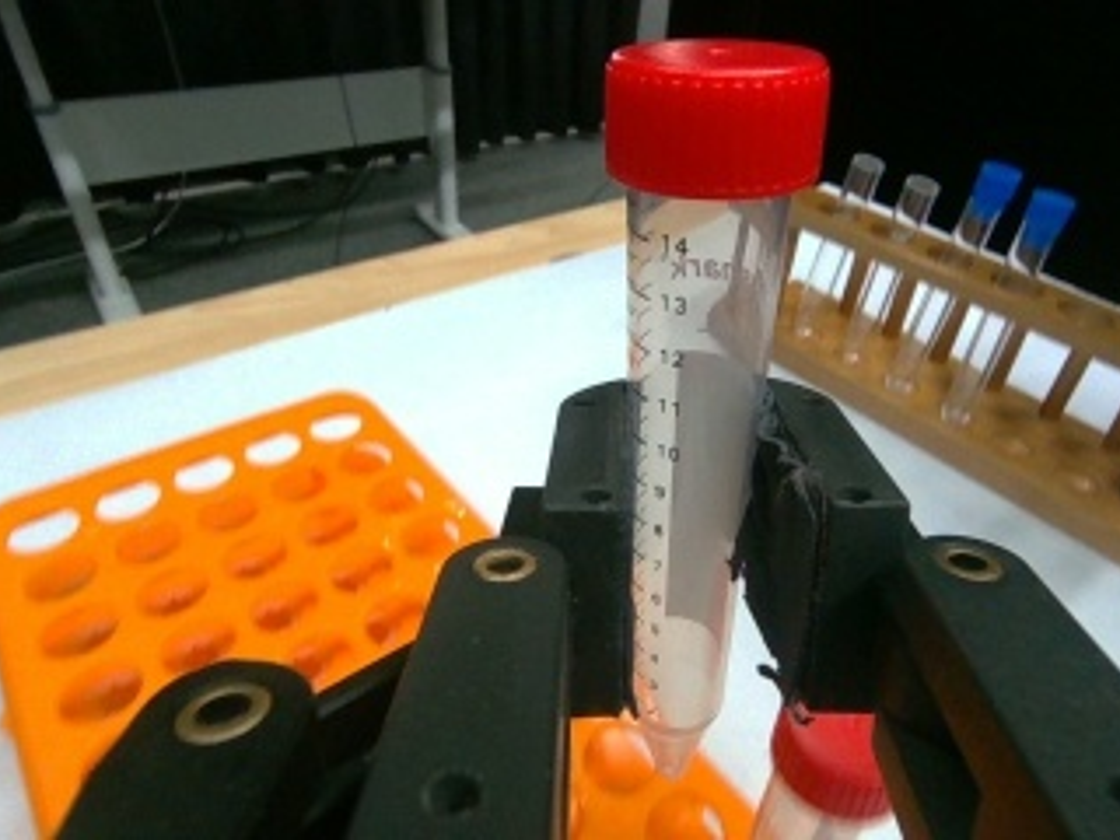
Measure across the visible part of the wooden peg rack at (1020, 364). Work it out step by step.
Actual span ≈ 9.1 cm
Edges: (974, 473), (1056, 280)
Apparent span = √((1056 − 974)² + (473 − 280)²) = 210 px
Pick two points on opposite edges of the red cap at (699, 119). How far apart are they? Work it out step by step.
Actual span ≈ 1.9 cm
Edges: (607, 119), (824, 119)
Apparent span = 824 − 607 = 217 px
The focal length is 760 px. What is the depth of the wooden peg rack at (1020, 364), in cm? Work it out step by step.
Distance = focal length × actual span ÷ apparent span = 760 × 9.1 ÷ 210 = 32.9 cm
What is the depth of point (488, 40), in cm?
218.8
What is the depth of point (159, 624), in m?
0.20
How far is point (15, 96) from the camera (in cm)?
165.4
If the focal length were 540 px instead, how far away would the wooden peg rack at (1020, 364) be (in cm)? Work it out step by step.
Distance = focal length × actual span ÷ apparent span = 540 × 9.1 ÷ 210 = 23.4 cm
